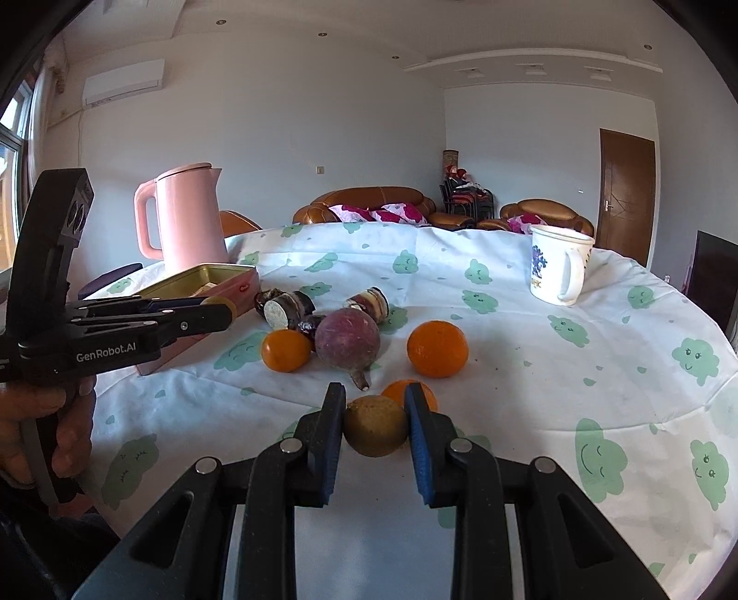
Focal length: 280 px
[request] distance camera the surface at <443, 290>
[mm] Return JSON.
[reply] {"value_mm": 369}
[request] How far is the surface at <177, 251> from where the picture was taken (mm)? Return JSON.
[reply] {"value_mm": 433}
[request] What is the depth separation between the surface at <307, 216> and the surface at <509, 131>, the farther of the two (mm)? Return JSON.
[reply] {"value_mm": 651}
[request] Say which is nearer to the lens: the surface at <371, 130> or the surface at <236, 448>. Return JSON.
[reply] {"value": "surface at <236, 448>"}
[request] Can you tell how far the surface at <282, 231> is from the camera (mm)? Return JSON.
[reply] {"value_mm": 562}
